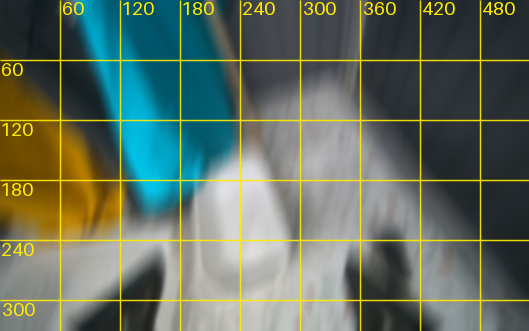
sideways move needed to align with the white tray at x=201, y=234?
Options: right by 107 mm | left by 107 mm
left by 107 mm
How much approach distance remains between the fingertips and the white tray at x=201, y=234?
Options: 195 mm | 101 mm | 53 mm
195 mm
